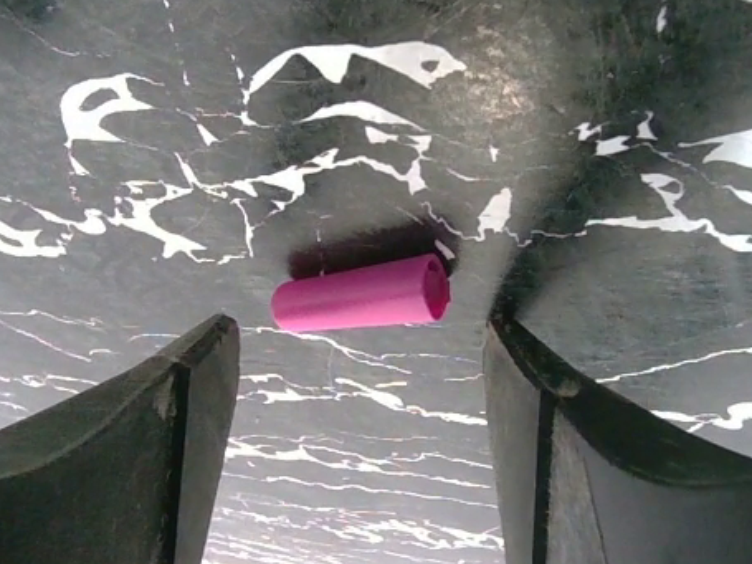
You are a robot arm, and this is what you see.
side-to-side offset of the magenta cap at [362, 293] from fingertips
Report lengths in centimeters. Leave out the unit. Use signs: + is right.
0.2

